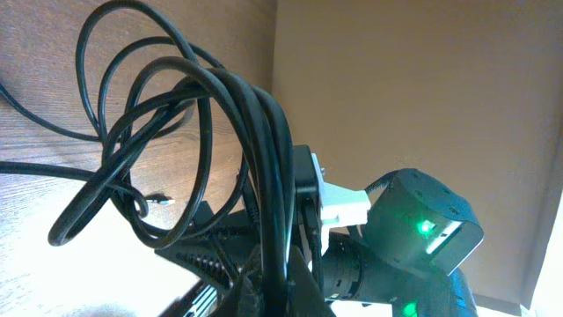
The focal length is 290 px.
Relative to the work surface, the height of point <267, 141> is 27.9 centimetres.
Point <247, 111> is 27.2 centimetres above the work surface.
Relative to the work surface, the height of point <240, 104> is 26.9 centimetres.
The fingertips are 28.4 centimetres off the work surface.
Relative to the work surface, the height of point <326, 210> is 28.9 centimetres.
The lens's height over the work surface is 30.7 centimetres.
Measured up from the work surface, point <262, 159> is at 28.0 centimetres.
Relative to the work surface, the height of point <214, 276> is 21.0 centimetres.
